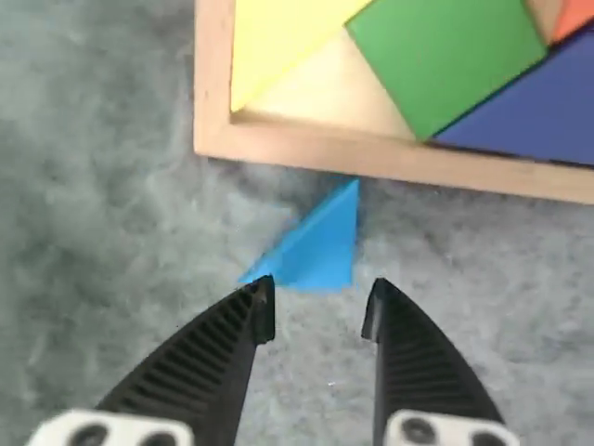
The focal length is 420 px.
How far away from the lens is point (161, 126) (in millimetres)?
123

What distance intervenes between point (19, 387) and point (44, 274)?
63 mm

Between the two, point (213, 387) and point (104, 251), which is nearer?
point (213, 387)

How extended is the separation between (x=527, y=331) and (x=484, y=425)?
96mm

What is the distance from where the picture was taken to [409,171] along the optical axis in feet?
0.395

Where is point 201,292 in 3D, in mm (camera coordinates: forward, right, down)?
(151, -33, 26)

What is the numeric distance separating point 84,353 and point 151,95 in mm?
107

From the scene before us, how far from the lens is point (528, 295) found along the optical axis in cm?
14.8

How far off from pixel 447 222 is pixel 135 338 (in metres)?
0.121

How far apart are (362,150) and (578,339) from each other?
114 millimetres

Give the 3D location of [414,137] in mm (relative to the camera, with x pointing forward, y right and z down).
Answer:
(121, 35, -23)

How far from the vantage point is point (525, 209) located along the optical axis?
133 mm

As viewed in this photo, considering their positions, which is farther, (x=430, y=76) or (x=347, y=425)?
(x=347, y=425)

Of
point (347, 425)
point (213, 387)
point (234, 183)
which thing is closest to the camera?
point (213, 387)

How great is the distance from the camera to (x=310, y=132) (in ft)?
0.385

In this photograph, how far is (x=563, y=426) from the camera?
17.7cm

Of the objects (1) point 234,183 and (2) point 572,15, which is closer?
(2) point 572,15

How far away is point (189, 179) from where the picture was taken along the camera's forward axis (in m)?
0.131

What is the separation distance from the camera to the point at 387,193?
13.2cm

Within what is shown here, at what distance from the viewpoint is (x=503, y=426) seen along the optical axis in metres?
0.076

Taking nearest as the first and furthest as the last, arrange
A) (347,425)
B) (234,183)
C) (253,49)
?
(253,49), (234,183), (347,425)

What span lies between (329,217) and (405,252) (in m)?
0.031

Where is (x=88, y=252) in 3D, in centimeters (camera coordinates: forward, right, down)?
(14.5, -7.0, 1.1)
